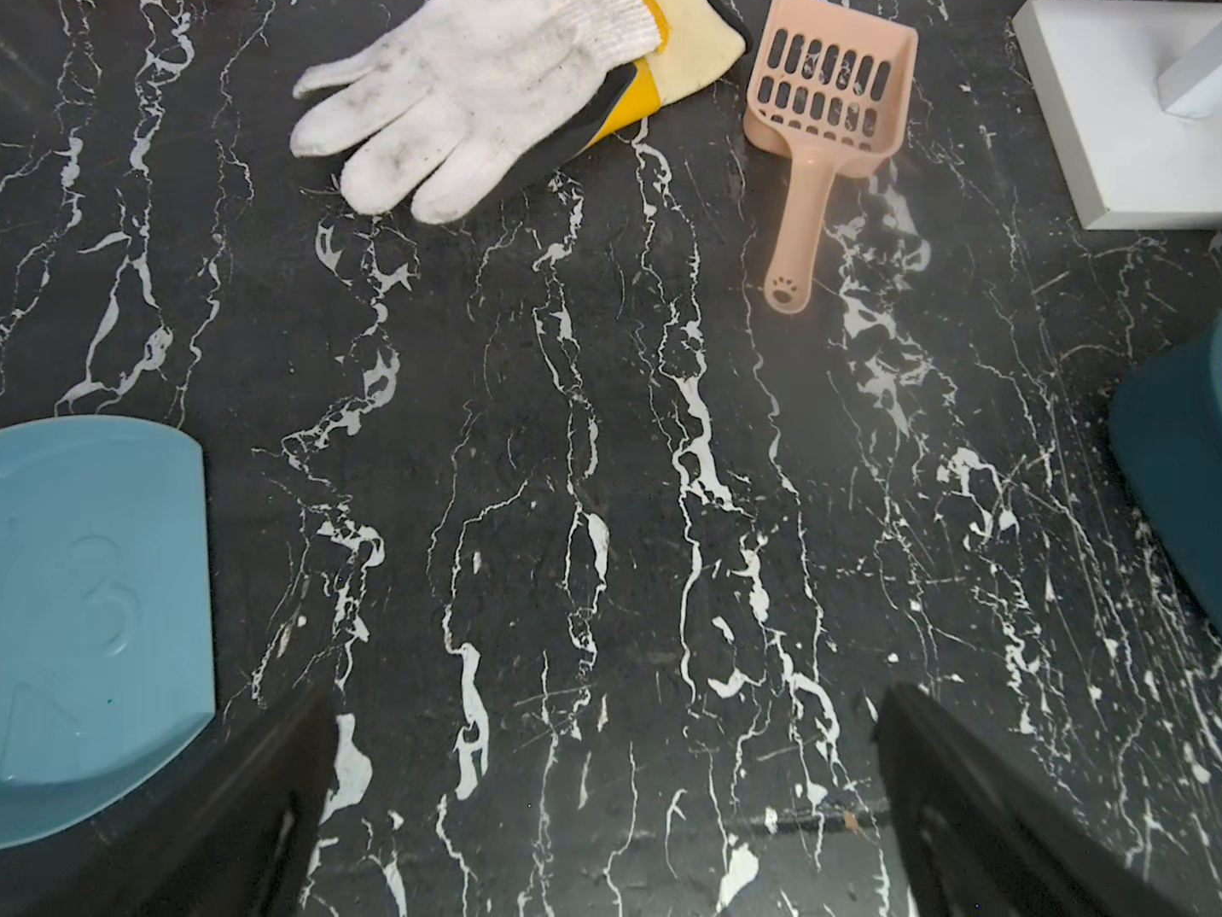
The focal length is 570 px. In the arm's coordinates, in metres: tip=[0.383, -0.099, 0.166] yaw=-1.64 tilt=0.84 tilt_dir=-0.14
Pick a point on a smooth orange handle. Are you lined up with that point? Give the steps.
Smooth orange handle: at (788, 282)
Going straight down, the gripper lands at: (587, 665)
Offset right in the picture ≈ 0.099 m
Offset up in the picture ≈ 0.165 m
Picture right, in the arm's axes = (cos(yaw), sin(yaw)) = (cos(-1.64), sin(-1.64)) = (-0.069, -0.998)
Picture up, in the arm's axes = (-sin(yaw), cos(yaw)) = (0.998, -0.069)
Move = offset right × picture right + offset up × picture up = 0.099 × (-0.069, -0.998) + 0.165 × (0.998, -0.069) = (0.158, -0.110) m
New position = tip + move = (0.383, -0.099) + (0.158, -0.110) = (0.541, -0.209) m
Length of the move = √(0.158² + (-0.110)²) = 0.193 m
Lined up (within 0.02 m)? 0.193 ≥ 0.02, so no
